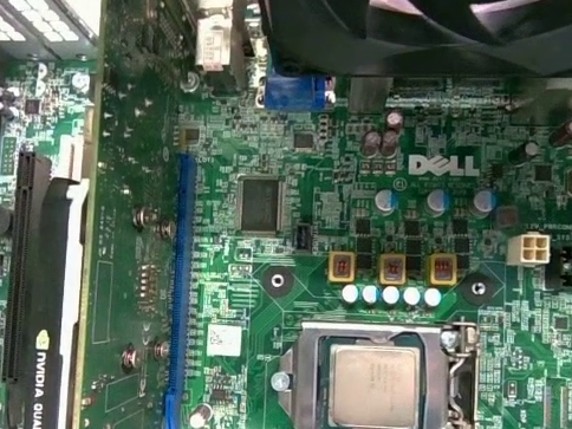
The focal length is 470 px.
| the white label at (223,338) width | 13 mm. |
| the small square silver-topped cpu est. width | 32 mm. |
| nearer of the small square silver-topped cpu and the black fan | The black fan. |
